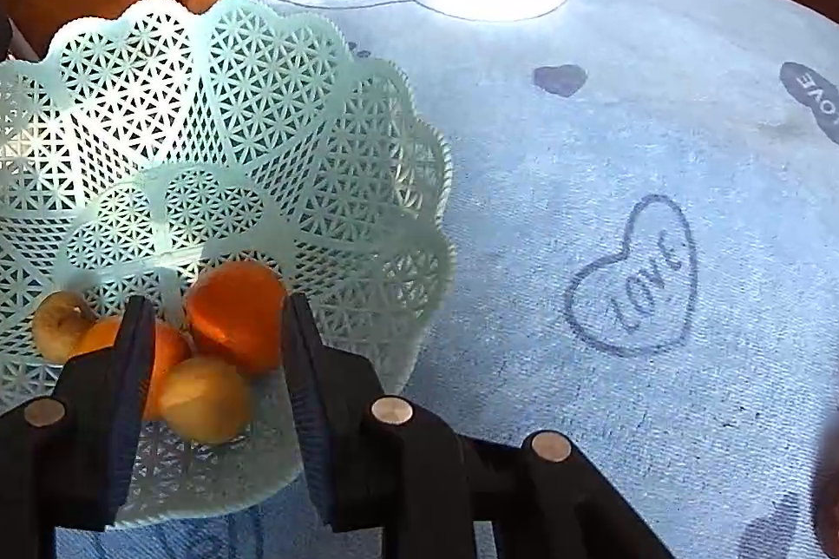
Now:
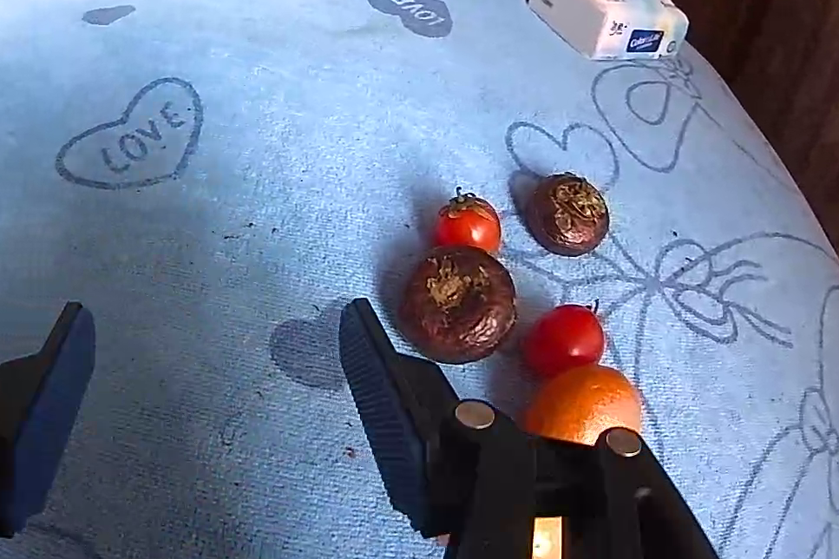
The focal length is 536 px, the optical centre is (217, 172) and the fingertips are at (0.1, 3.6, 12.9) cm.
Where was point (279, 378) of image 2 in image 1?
out of view
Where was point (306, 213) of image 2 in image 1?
[779, 394]
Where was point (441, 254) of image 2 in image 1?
out of view
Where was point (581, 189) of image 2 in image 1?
out of view
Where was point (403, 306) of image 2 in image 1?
[830, 509]
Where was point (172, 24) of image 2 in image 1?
[629, 105]
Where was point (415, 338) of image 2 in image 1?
[829, 543]
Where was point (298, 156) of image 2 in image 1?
[773, 318]
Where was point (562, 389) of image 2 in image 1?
out of view
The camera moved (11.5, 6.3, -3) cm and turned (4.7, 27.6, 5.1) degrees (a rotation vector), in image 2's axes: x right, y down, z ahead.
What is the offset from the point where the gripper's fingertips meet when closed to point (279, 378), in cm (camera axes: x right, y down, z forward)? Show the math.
Same point in image 1: out of view, so can't triangulate
Depth ≈ 15.9 cm
Right of the camera ≈ 2.0 cm
Down from the camera ≈ 6.5 cm
Offset = (right, down, depth) − fingertips = (2.0, 6.5, 15.9) − (0.1, 3.6, 12.9) = (1.9, 2.9, 3.0) cm
If I closed now, would that point be between the fingertips? no
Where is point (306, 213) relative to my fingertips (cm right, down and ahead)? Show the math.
Same point in image 1: (779, 394)
Lens distortion: too large to triangulate
Depth ≈ 21.2 cm
Right of the camera = (x − centre x) × depth / focal length = (306 − 217) × 21.2 / 536 = 3.5 cm
Down from the camera = (y − centre y) × depth / focal length = (213 − 172) × 21.2 / 536 = 1.6 cm
Offset = (right, down, depth) − fingertips = (3.5, 1.6, 21.2) − (0.1, 3.6, 12.9) = (3.4, -2.0, 8.3) cm
If I closed now, would that point be between the fingertips? no
